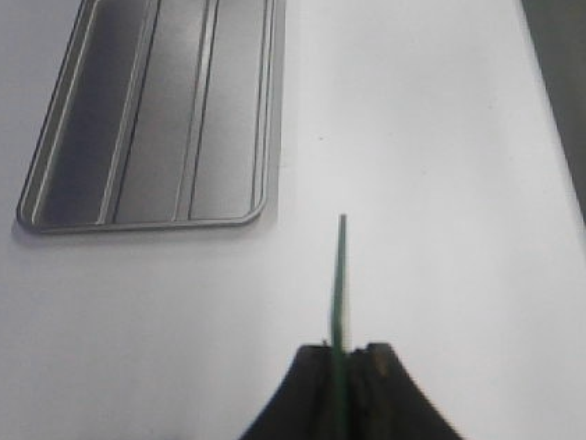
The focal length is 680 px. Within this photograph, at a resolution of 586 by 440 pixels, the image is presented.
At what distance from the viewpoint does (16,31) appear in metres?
0.508

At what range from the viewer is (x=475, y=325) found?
1.141 feet

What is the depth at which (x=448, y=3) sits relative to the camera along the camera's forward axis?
19.53 inches

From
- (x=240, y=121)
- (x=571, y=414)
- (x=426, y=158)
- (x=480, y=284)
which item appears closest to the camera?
(x=571, y=414)

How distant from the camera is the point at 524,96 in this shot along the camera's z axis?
1.433ft

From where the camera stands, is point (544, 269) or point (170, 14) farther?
point (170, 14)

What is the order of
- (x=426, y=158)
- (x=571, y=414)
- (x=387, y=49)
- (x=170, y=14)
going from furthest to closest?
(x=170, y=14), (x=387, y=49), (x=426, y=158), (x=571, y=414)

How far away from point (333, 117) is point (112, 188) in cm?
14.3

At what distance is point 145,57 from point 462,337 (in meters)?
0.288

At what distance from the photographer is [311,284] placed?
0.372 metres

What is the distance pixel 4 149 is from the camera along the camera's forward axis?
0.445 metres

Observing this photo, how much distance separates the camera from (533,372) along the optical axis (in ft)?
1.084

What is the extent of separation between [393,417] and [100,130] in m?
0.391

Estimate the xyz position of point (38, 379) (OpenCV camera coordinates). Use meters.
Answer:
(-0.127, 0.080, 0.355)

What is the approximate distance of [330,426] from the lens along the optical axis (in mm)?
95

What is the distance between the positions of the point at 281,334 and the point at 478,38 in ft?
0.841

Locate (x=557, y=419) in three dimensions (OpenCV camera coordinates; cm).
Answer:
(12.5, 9.4, 31.6)

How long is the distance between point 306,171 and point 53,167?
15.4 cm

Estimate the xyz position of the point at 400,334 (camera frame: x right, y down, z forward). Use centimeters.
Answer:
(5.5, 5.9, 34.9)

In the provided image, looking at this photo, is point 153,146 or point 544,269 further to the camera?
point 153,146

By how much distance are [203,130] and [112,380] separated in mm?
168

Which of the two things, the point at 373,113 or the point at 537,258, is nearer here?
the point at 537,258

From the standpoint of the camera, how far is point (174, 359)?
354 mm
